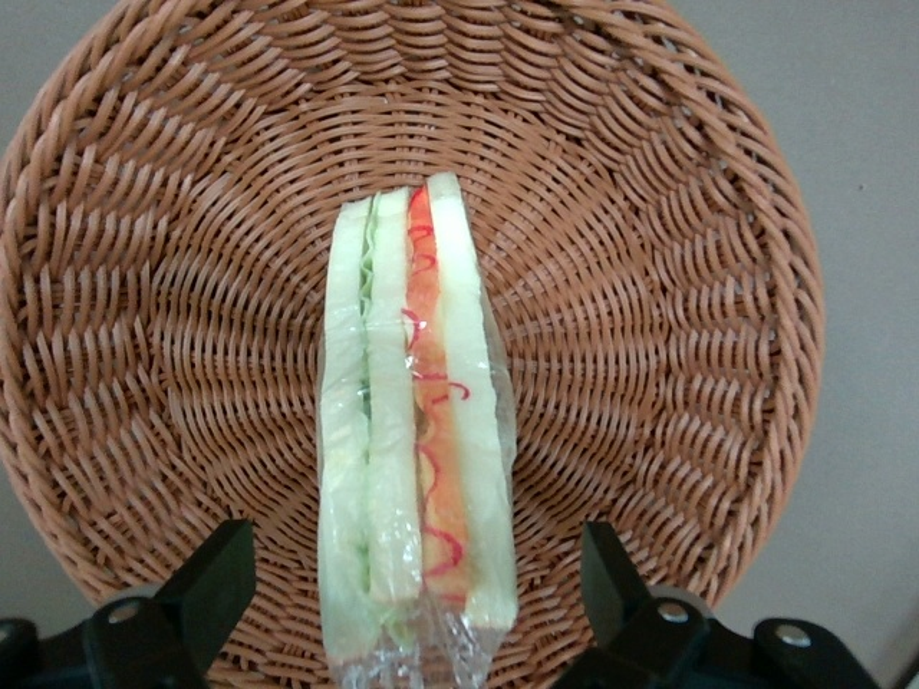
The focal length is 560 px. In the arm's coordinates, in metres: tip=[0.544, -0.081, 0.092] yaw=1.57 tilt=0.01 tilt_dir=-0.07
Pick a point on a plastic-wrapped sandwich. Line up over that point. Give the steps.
Plastic-wrapped sandwich: pixel (418, 415)
Where the gripper would land: (422, 530)
Offset right in the picture ≈ 0.000 m
Offset up in the picture ≈ 0.037 m
Picture right, in the arm's axes = (cos(yaw), sin(yaw)) = (cos(1.57), sin(1.57)) = (0.001, 1.000)
Picture up, in the arm's axes = (-sin(yaw), cos(yaw)) = (-1.000, 0.001)
Move = offset right * picture right + offset up * picture up = 0.000 * (0.001, 1.000) + 0.037 * (-1.000, 0.001) = (-0.037, 0.000) m
Target = tip + move = (0.544, -0.081) + (-0.037, 0.000) = (0.507, -0.081) m
Length of the move = sqrt((-0.037)^2 + 0.000^2) = 0.037 m
Lined up to begin with (within 0.02 m)? 0.037 >= 0.02, so no
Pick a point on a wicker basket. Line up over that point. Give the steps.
Wicker basket: pixel (677, 287)
Where the gripper would land: (422, 530)
Offset right in the picture ≈ 0.099 m
Offset up in the picture ≈ 0.066 m
Picture right, in the arm's axes = (cos(yaw), sin(yaw)) = (cos(1.57), sin(1.57)) = (0.001, 1.000)
Picture up, in the arm's axes = (-sin(yaw), cos(yaw)) = (-1.000, 0.001)
Move = offset right * picture right + offset up * picture up = 0.099 * (0.001, 1.000) + 0.066 * (-1.000, 0.001) = (-0.066, 0.099) m
Target = tip + move = (0.544, -0.081) + (-0.066, 0.099) = (0.478, 0.018) m
Length of the move = sqrt((-0.066)^2 + 0.099^2) = 0.119 m
Lined up to begin with (within 0.02 m)? 0.119 >= 0.02, so no
